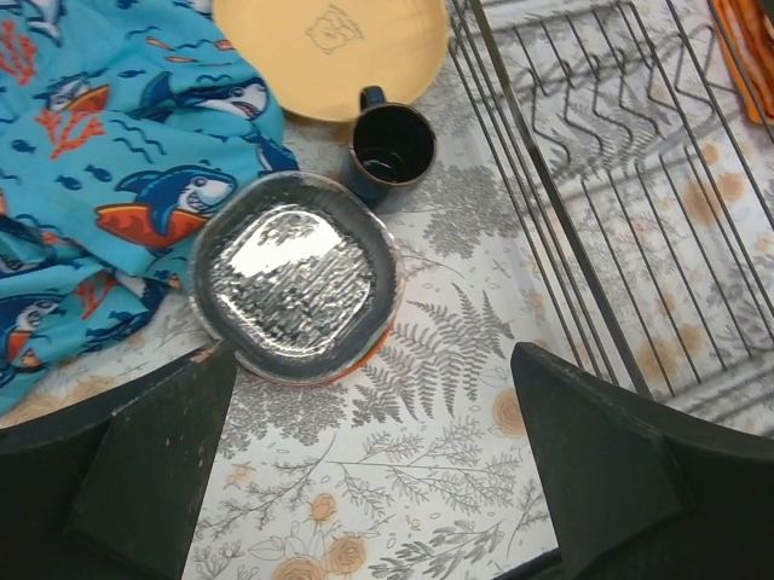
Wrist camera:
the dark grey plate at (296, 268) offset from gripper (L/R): left 6.0 centimetres
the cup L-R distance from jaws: right 1.2 centimetres
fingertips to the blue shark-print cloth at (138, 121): 25.9 centimetres
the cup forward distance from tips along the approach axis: 24.9 centimetres
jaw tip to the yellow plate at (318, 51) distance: 35.5 centimetres
